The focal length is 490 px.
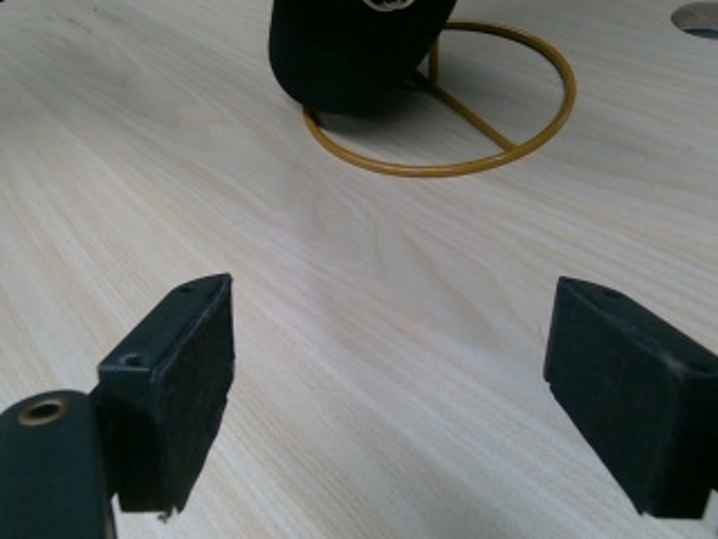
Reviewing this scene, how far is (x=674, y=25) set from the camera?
315 mm

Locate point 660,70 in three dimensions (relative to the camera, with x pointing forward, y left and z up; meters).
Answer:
(0.287, -0.175, 0.116)

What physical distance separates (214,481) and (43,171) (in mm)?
233

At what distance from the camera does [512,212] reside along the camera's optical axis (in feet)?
0.756

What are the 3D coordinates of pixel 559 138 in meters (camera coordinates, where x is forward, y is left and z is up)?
(0.259, -0.105, 0.069)

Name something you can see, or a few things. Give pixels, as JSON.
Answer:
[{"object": "yellow wire stand", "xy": [479, 122]}]

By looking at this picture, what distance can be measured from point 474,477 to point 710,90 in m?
0.252

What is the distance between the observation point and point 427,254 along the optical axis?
0.721 ft

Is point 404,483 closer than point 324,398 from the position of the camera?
Yes

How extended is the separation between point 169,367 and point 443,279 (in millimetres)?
155

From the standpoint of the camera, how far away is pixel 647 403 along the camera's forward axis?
0.073 m

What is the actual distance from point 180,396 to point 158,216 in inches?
8.08

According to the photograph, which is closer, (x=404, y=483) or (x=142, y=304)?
(x=404, y=483)

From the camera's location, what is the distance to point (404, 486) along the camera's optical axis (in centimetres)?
16.0

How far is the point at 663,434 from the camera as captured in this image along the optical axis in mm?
70

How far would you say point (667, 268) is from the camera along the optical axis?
0.203m

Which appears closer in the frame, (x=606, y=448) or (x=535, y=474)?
(x=606, y=448)

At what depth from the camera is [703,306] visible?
0.190 meters
